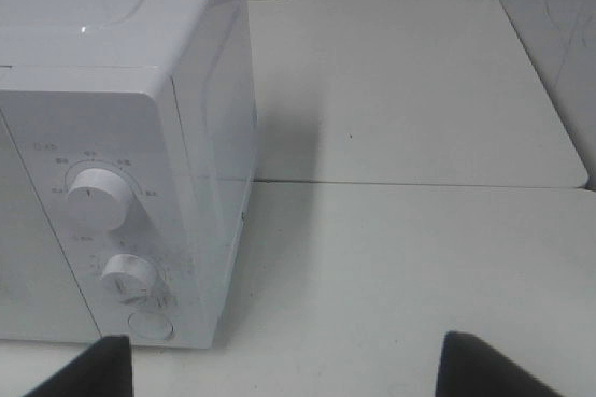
Estimate from the photo: is the microwave at (98, 114) within 0.5 meters of the gripper's fingertips in a straight line?
(A) No (B) Yes

(B)

Gripper fingertips to the round button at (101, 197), straight line: more than 0.53 meters?
(A) No (B) Yes

(A)

